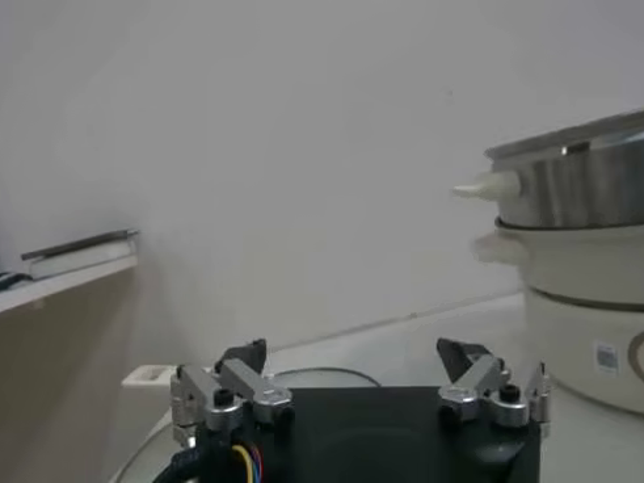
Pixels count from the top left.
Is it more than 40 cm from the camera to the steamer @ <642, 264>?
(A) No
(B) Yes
(A)
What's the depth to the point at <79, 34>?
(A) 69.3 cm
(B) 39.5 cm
(A)
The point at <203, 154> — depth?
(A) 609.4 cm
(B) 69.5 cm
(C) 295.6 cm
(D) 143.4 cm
(B)
